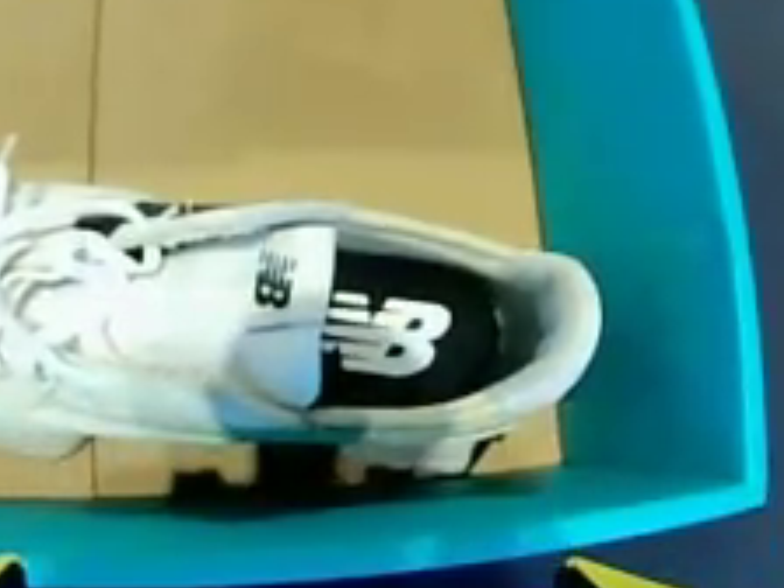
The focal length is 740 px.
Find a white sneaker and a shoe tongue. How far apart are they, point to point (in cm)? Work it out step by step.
White sneaker: pixel (40, 320), depth ~ 22.4 cm
Shoe tongue: pixel (232, 309), depth ~ 21.1 cm
Offset across the image ~ 6.3 cm
Depth offset = 22.4 - 21.1 = 1.3 cm
Total distance = sqrt(offset across the image**2 + depth offset**2) = sqrt(6.3**2 + 1.3**2) = 6.4 cm
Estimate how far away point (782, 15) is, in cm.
39.5
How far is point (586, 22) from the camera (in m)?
0.281
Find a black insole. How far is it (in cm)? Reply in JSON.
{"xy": [411, 327], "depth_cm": 27.7}
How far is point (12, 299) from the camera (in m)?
0.225
